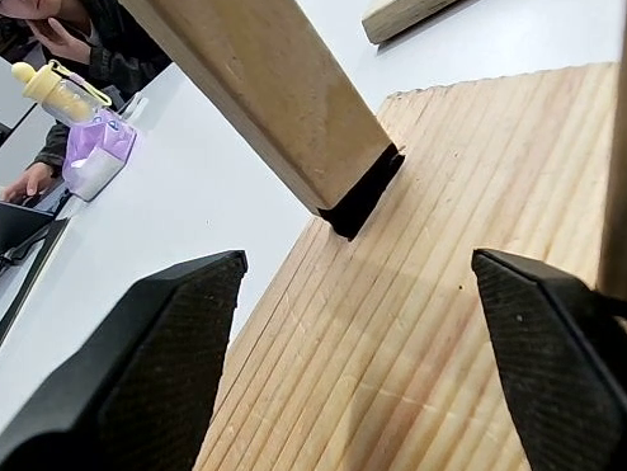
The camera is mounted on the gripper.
[request] The spot at pixel (496, 450) is how far from the camera?
A. 13.1 cm B. 5.6 cm C. 8.6 cm
[reply] C
[request] which is deeper the spot at pixel (142, 316) or the spot at pixel (293, 131)
A. the spot at pixel (142, 316) B. the spot at pixel (293, 131)
[reply] B
[request] Say how far the spot at pixel (267, 34) is from the spot at pixel (381, 10).
A. 14.2 cm B. 9.1 cm
[reply] A
[request] Between the spot at pixel (477, 199) and the spot at pixel (329, 348), how far is it?
A. 7.1 cm B. 11.1 cm C. 2.9 cm D. 4.6 cm
[reply] A
